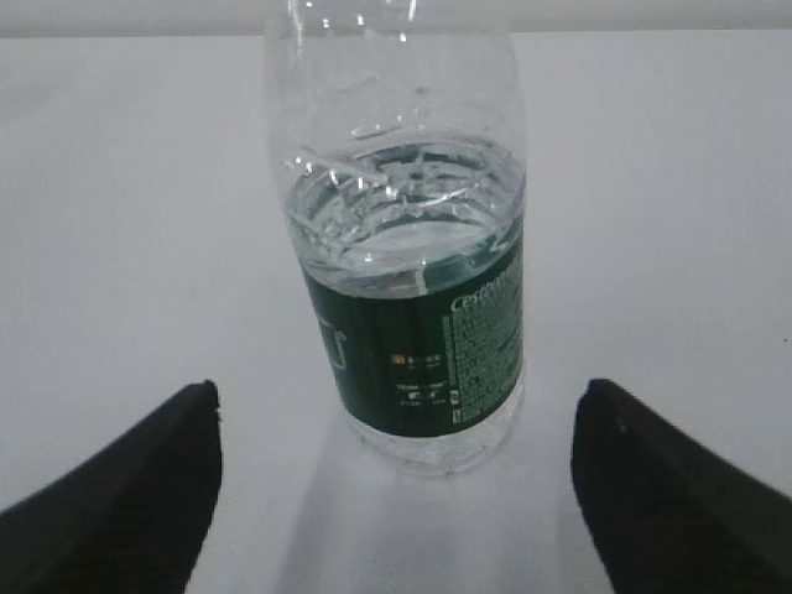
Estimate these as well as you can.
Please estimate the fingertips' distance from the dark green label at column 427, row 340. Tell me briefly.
approx 0.026 m
